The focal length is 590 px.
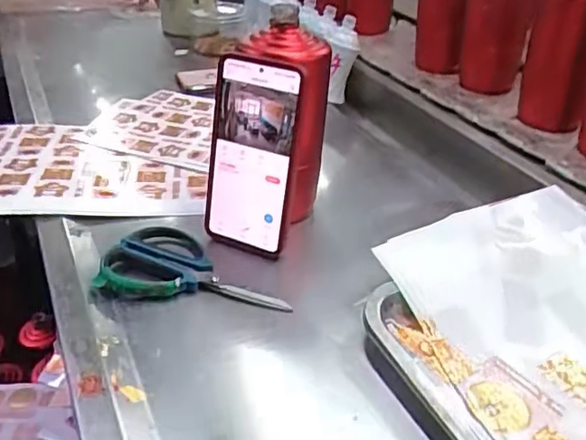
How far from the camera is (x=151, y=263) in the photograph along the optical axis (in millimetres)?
509

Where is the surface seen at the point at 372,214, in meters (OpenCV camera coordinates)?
(0.084, -0.006, 0.626)

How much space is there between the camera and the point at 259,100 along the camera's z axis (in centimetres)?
50.4

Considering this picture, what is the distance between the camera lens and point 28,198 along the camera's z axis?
57.6cm

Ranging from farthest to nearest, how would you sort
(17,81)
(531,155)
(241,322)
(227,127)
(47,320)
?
(47,320) > (17,81) > (531,155) > (227,127) > (241,322)

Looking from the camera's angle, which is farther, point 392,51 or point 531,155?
point 392,51

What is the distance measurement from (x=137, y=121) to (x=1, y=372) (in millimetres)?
493

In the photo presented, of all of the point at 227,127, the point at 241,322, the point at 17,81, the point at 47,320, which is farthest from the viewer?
the point at 47,320

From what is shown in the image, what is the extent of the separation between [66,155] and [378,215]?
358 mm

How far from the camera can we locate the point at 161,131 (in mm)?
761

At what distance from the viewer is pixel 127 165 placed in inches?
26.51

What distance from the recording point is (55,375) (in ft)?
2.435

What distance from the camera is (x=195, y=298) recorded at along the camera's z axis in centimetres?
48.8

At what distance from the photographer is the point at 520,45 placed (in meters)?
0.824

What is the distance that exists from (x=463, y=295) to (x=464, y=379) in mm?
75

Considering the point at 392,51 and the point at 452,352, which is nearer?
the point at 452,352

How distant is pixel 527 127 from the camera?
75.4cm

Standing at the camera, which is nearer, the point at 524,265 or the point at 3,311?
the point at 524,265

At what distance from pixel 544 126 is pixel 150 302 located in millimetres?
546

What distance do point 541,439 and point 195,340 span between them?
24.6cm

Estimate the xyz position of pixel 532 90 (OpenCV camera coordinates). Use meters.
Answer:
(0.304, -0.164, 0.752)

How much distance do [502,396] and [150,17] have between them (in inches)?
48.26

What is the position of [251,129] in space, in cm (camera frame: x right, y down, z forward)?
(-3.6, -7.8, 51.2)
